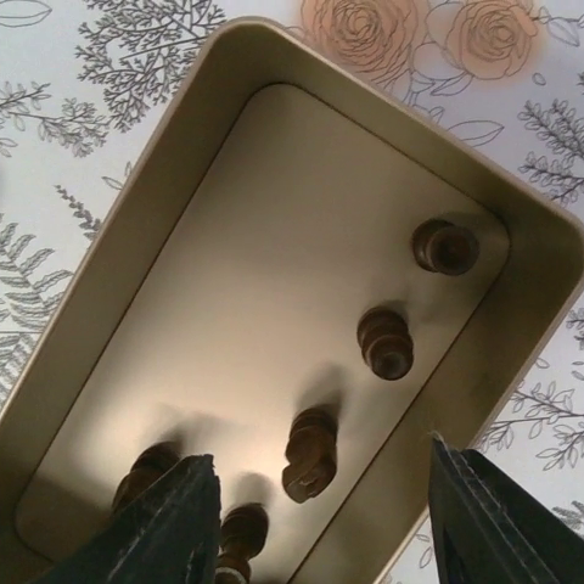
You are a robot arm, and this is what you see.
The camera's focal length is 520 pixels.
Going straight from the box at (172, 170) to the dark knight at (310, 454) covers 9 centimeters.
